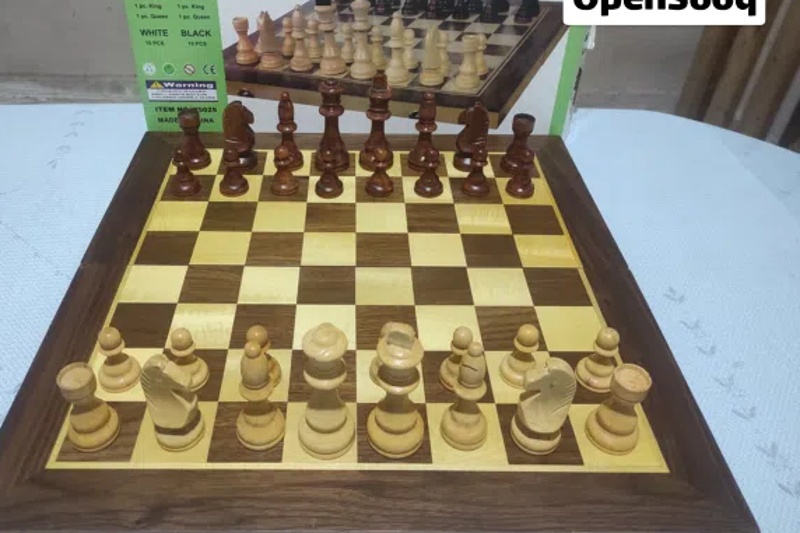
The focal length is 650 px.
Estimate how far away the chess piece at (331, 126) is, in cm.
67.7
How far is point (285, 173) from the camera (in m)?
0.64
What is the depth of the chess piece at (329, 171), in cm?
64.8
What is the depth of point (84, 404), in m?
0.40
